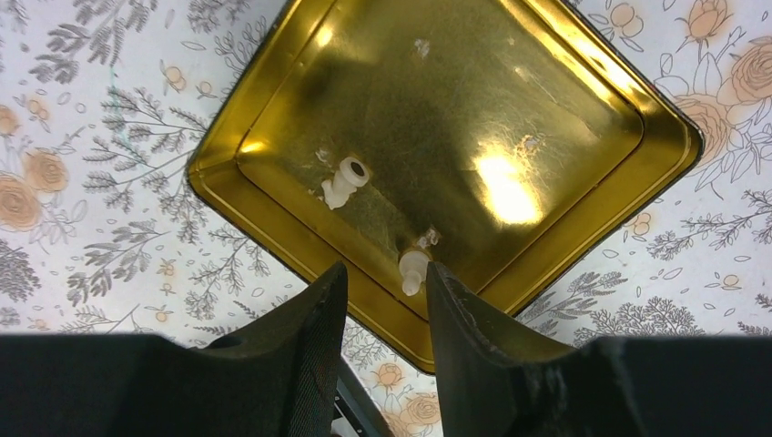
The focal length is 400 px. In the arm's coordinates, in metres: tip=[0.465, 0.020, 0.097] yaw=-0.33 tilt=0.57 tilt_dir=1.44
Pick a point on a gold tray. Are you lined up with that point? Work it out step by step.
Gold tray: at (515, 140)
Where the gripper would land: (408, 208)
Error right in the picture ~ 0.058 m
Error up in the picture ~ 0.040 m
Picture right, in the arm's axes = (cos(yaw), sin(yaw)) = (cos(-0.33), sin(-0.33)) = (0.946, -0.324)
Picture up, in the arm's axes = (-sin(yaw), cos(yaw)) = (0.324, 0.946)
Move = error right * picture right + error up * picture up = 0.058 * (0.946, -0.324) + 0.040 * (0.324, 0.946) = (0.068, 0.019) m
Target = tip + move = (0.465, 0.020) + (0.068, 0.019) = (0.533, 0.039) m
Length of the move = sqrt(0.068**2 + 0.019**2) = 0.071 m
Lined up (within 0.02 m)? 0.071 >= 0.02, so no
